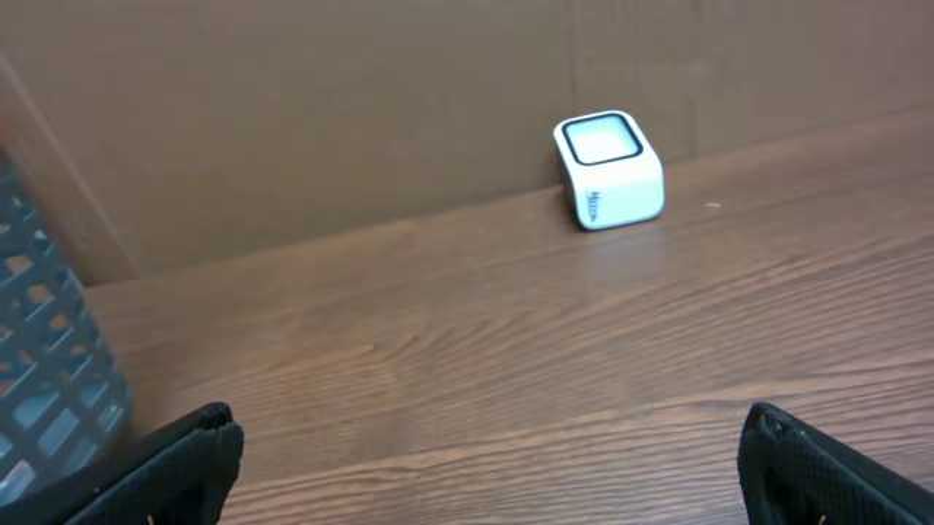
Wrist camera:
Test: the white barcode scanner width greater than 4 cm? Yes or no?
Yes

